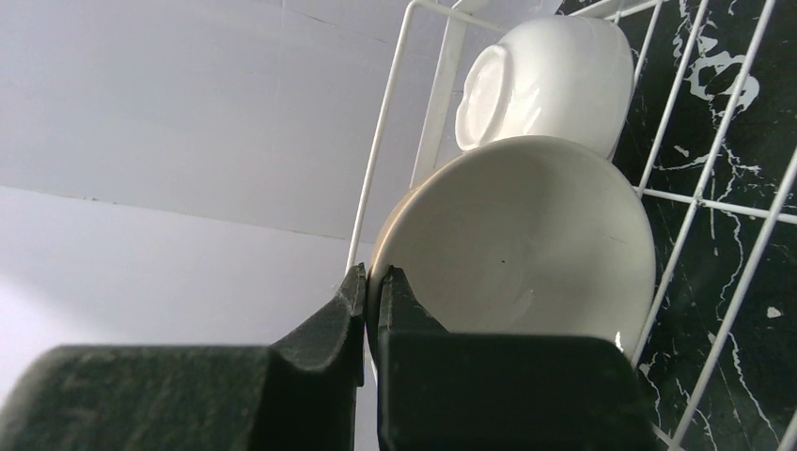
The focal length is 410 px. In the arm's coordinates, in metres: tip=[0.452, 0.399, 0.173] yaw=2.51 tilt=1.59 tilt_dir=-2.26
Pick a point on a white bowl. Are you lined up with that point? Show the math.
White bowl: at (516, 239)
Going straight down, the gripper lands at: (597, 311)
Gap right in the picture ≈ 0.010 m, after correcting for the viewing angle (in raw pixels, the point is left of the landing spot)
Gap up in the picture ≈ 0.022 m
Picture right, in the arm's axes = (cos(yaw), sin(yaw)) = (cos(2.51), sin(2.51)) = (-0.807, 0.590)
Picture up, in the arm's axes = (-sin(yaw), cos(yaw)) = (-0.590, -0.807)
Move = gap right * picture right + gap up * picture up = 0.010 * (-0.807, 0.590) + 0.022 * (-0.590, -0.807) = (-0.021, -0.012) m
Target = tip + move = (0.452, 0.399) + (-0.021, -0.012) = (0.431, 0.387) m
Distance to move = sqrt((-0.021)^2 + (-0.012)^2) = 0.024 m
Lined up (within 0.02 m)? 0.024 >= 0.02, so no
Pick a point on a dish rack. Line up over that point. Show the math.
Dish rack: at (458, 23)
Going straight down, the gripper lands at: (597, 311)
Gap right in the picture ≈ 0.032 m, after correcting for the viewing angle (in raw pixels, the point is left of the landing spot)
Gap up in the picture ≈ 0.191 m
Picture right, in the arm's axes = (cos(yaw), sin(yaw)) = (cos(2.51), sin(2.51)) = (-0.807, 0.590)
Picture up, in the arm's axes = (-sin(yaw), cos(yaw)) = (-0.590, -0.807)
Move = gap right * picture right + gap up * picture up = 0.032 * (-0.807, 0.590) + 0.191 * (-0.590, -0.807) = (-0.139, -0.135) m
Target = tip + move = (0.452, 0.399) + (-0.139, -0.135) = (0.313, 0.264) m
Distance to move = sqrt((-0.139)^2 + (-0.135)^2) = 0.194 m
Lined up already (within 0.02 m)? 0.194 >= 0.02, so no
